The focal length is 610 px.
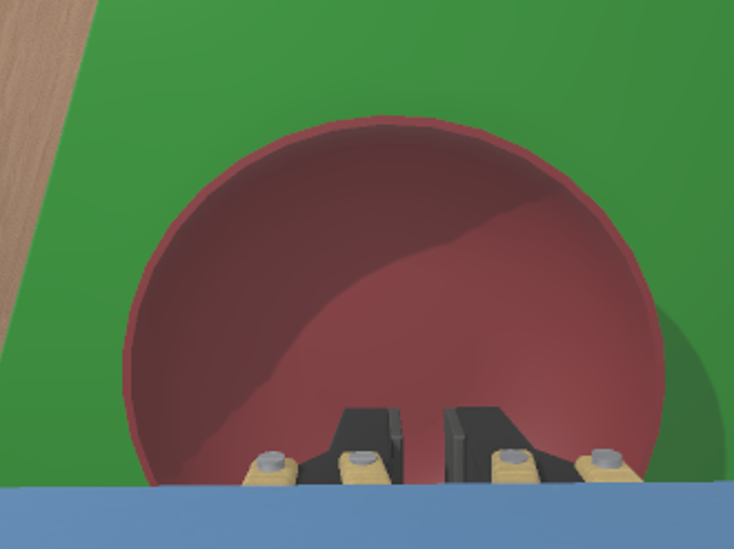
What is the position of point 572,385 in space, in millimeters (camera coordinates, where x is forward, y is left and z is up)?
(245, -82, -44)

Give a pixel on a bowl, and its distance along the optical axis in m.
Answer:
(388, 305), 0.256 m

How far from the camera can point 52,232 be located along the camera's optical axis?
25.9cm

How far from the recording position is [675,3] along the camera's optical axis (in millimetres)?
234

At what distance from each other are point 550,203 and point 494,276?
0.148ft

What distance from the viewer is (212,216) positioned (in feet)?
0.715

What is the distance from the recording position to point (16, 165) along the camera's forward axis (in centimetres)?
101.4

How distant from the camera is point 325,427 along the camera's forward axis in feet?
0.877

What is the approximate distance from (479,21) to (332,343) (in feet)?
0.472

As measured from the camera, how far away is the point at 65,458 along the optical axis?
0.279 m

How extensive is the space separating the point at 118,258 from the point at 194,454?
8.8 cm

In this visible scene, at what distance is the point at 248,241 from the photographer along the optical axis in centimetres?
23.8

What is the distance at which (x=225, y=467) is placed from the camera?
25.1 cm

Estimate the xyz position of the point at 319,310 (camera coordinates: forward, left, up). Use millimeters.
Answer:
(258, 20, -15)
